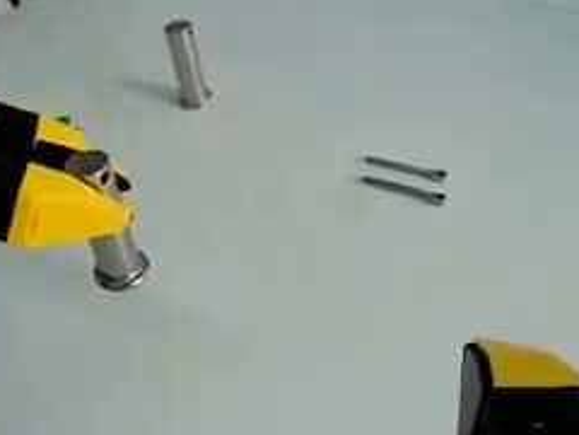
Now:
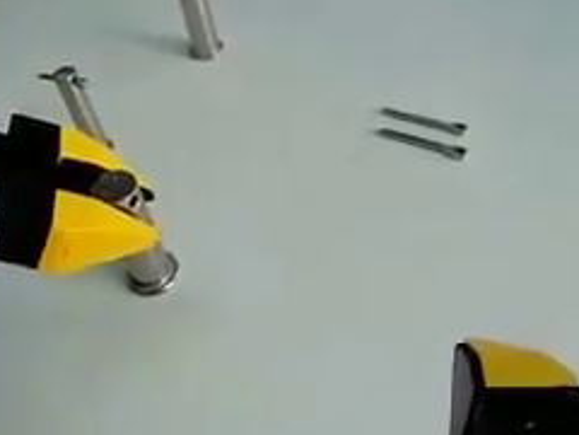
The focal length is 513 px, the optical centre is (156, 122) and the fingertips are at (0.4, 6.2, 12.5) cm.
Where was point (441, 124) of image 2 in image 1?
[422, 171]
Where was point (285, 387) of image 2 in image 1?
[274, 410]
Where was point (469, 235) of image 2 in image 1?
[450, 274]
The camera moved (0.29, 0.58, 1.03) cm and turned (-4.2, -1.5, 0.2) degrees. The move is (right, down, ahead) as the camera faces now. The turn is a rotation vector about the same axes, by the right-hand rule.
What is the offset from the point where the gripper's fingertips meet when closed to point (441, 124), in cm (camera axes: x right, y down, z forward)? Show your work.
In image 1: (422, 171)
Lens distortion: too large to triangulate
Depth ≈ 26.0 cm
Right of the camera ≈ 16.2 cm
Down from the camera ≈ 0.1 cm
From the fingertips = (right, down, depth) − fingertips = (16.2, 0.1, 26.0) − (0.4, 6.2, 12.5) = (15.8, -6.1, 13.5) cm
If I closed now, would that point be between the fingertips? no
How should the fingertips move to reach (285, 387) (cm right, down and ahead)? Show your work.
In image 1: (274, 410)
Lens distortion: too large to triangulate
Depth ≈ 18.1 cm
Right of the camera ≈ 5.2 cm
Down from the camera ≈ 10.6 cm
From the fingertips = (right, down, depth) − fingertips = (5.2, 10.6, 18.1) − (0.4, 6.2, 12.5) = (4.8, 4.4, 5.6) cm
If I closed now, would that point be between the fingertips? no
